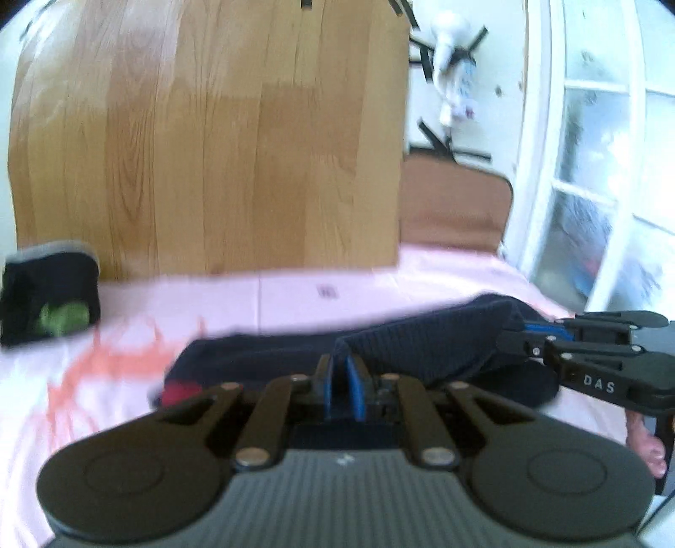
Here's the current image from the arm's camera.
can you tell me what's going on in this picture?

a gripper is in front of a bed with a dark piece of fabric on it, and another gripper is reaching in from the right.

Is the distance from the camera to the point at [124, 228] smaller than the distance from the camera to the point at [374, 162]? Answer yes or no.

yes

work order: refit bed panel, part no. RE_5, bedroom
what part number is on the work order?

the part number is RE_5.

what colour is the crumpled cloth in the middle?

it's a dark navy blue.

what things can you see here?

there's a wooden headboard, a pale pink sheet, dark fabric, a small black item with a green patch, black grippers, a hand and a glass-paned door or window.

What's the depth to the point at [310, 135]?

approx. 19.1 in

